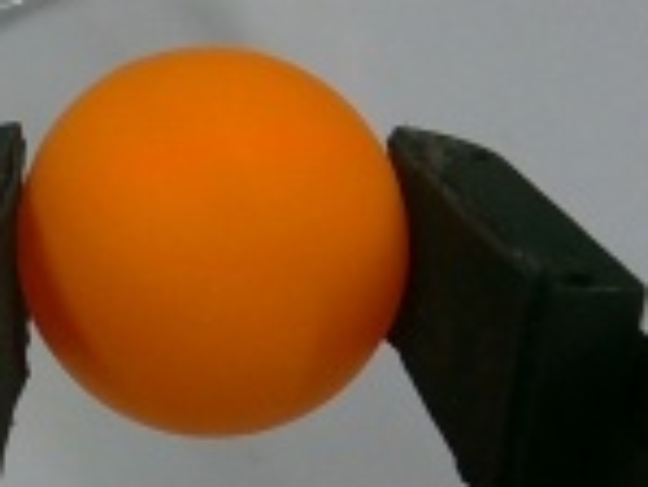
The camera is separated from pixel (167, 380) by 7.8 centimetres.
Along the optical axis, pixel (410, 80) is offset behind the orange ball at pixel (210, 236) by 20.3 centimetres.
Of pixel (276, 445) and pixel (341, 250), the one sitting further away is pixel (276, 445).
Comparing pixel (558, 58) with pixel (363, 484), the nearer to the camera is pixel (363, 484).
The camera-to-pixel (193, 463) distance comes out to 21.8 centimetres.
